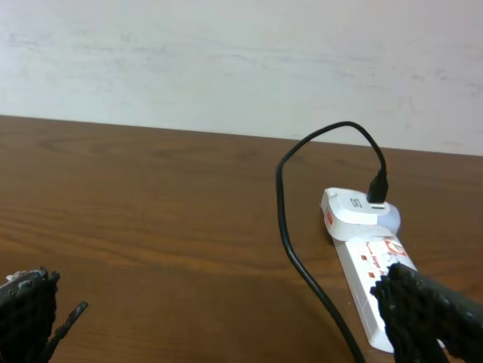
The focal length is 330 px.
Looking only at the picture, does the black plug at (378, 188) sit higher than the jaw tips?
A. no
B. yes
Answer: B. yes
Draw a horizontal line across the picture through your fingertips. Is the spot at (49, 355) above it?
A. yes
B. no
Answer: B. no
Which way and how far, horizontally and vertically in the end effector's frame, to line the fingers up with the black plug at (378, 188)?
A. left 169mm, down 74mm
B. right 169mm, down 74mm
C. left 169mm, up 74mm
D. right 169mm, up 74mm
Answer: B. right 169mm, down 74mm
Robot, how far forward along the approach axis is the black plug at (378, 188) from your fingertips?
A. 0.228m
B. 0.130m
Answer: A. 0.228m
